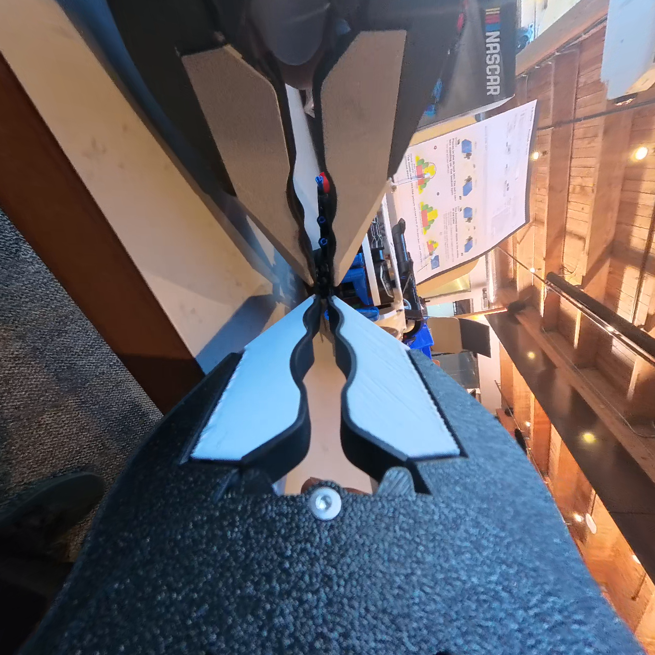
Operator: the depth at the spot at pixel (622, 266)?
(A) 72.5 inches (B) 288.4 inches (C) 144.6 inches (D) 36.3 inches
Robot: C
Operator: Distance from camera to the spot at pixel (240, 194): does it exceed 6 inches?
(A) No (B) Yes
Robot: A
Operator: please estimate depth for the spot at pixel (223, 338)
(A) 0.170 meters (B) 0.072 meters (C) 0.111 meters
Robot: C
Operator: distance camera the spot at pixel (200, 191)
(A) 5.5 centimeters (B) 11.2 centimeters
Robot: B
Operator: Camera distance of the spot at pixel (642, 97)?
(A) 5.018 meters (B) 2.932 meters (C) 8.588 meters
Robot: B
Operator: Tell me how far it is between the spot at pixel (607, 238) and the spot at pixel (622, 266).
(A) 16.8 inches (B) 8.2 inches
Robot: A
